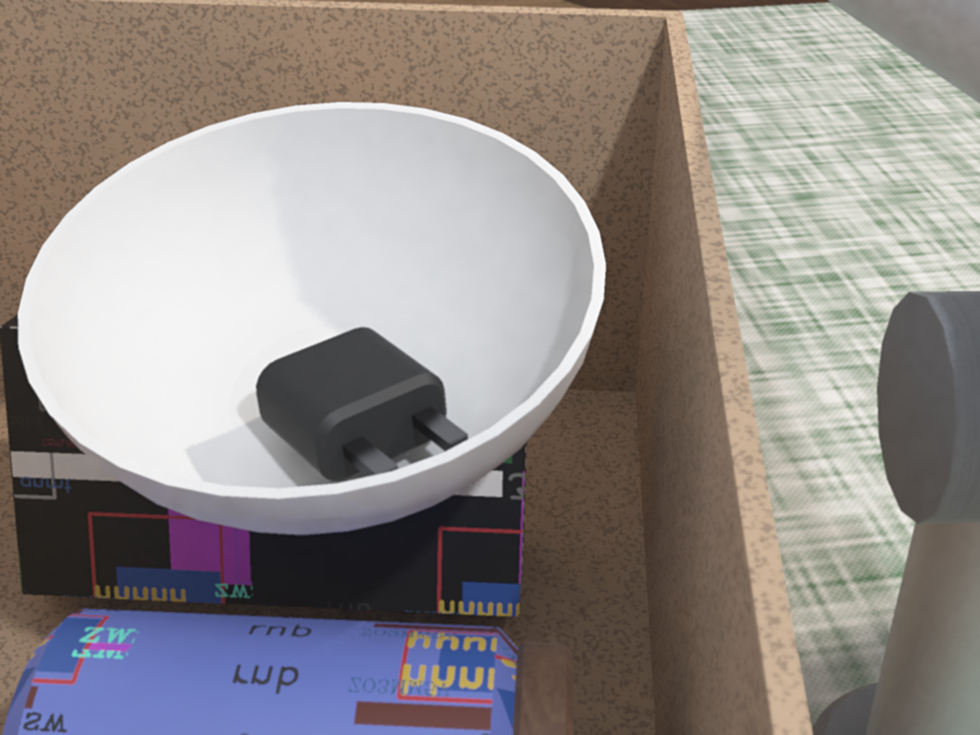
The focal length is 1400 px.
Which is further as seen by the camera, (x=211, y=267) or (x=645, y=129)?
(x=645, y=129)

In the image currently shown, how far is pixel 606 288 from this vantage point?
57.7cm

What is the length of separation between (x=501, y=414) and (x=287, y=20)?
8.02 inches

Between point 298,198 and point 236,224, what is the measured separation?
0.83 inches

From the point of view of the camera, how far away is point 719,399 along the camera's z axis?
31.7 cm

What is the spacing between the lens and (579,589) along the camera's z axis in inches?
19.74

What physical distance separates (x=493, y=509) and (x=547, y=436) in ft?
0.412

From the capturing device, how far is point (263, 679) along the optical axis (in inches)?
13.57

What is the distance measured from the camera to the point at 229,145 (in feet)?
1.425

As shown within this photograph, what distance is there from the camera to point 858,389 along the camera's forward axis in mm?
613

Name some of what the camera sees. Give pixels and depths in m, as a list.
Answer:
- plug (354, 405): 0.371 m

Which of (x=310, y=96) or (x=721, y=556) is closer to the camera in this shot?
(x=721, y=556)

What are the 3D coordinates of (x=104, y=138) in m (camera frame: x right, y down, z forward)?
(-0.152, -0.090, 0.551)

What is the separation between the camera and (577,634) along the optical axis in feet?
1.582

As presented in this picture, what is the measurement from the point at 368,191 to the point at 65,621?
163 mm

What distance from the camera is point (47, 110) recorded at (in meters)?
0.545

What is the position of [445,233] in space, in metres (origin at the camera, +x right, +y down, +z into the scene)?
(-0.014, -0.042, 0.441)

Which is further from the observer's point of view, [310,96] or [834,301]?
[834,301]
